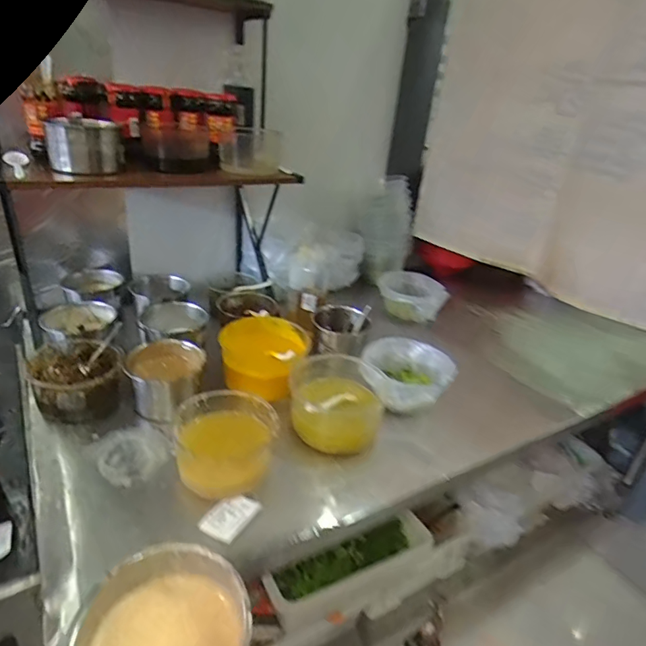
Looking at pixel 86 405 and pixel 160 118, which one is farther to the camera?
pixel 160 118

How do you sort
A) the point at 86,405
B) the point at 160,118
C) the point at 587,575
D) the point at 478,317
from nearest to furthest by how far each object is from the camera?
the point at 86,405, the point at 160,118, the point at 478,317, the point at 587,575

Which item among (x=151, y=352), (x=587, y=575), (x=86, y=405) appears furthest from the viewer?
(x=587, y=575)

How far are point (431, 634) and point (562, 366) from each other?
799mm

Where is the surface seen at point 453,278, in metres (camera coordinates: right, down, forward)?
(0.429, -0.147, 1.528)

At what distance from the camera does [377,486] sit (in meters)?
0.75

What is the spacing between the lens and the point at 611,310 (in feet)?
3.65

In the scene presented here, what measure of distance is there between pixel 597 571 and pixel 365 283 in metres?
1.21

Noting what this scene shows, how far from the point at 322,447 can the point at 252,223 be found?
2.121ft

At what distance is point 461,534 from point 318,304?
0.80 m

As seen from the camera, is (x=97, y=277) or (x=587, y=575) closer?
(x=97, y=277)

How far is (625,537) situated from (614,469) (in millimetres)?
228

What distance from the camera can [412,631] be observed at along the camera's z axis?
49.93 inches

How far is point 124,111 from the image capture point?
94.9 centimetres

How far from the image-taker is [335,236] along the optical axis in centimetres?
138.5

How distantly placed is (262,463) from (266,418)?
2.82 inches

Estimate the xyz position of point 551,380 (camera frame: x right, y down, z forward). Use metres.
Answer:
(0.564, 0.141, 1.145)

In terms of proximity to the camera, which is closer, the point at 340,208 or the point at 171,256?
the point at 171,256

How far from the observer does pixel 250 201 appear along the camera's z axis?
1159 mm

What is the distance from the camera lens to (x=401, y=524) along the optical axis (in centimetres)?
108.6

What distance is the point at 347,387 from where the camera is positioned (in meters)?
0.91

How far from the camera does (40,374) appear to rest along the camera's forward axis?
78.8cm

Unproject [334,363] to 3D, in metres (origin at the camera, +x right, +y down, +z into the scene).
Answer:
(0.023, 0.081, 0.925)
